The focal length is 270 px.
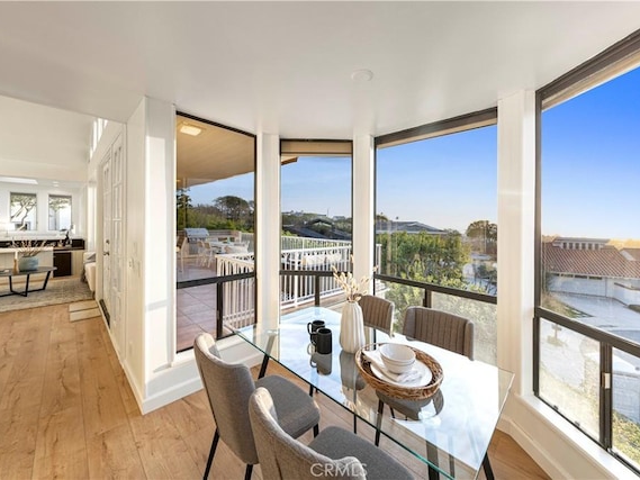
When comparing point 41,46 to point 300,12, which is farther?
point 41,46

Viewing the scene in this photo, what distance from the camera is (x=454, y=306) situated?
2.50 m

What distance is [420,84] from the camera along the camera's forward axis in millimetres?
1902

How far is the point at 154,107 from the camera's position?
86.1 inches

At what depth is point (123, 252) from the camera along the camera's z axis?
279cm

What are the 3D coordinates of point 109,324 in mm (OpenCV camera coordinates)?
(-2827, 1130, 3658)

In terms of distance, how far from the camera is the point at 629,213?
148cm

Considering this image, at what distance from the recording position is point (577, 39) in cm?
143

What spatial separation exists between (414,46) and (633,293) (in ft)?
5.71

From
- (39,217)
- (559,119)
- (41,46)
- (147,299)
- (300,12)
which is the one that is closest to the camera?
(300,12)

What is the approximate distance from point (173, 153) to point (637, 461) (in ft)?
11.6

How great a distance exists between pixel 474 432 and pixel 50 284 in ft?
27.2

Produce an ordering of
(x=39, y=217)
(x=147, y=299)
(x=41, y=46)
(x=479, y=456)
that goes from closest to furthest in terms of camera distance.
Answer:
(x=479, y=456) < (x=41, y=46) < (x=147, y=299) < (x=39, y=217)

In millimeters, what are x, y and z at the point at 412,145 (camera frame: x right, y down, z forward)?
(965, -992, 2887)

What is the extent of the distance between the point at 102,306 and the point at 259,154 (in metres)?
3.69

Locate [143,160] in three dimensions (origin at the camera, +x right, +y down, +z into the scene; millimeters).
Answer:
(-1422, -644, 2193)

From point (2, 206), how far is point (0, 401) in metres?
8.56

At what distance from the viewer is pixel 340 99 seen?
2.13m

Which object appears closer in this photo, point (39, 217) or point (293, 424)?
point (293, 424)

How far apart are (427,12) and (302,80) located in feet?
2.81

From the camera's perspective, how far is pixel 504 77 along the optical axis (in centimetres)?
178

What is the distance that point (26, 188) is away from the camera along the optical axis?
791 cm
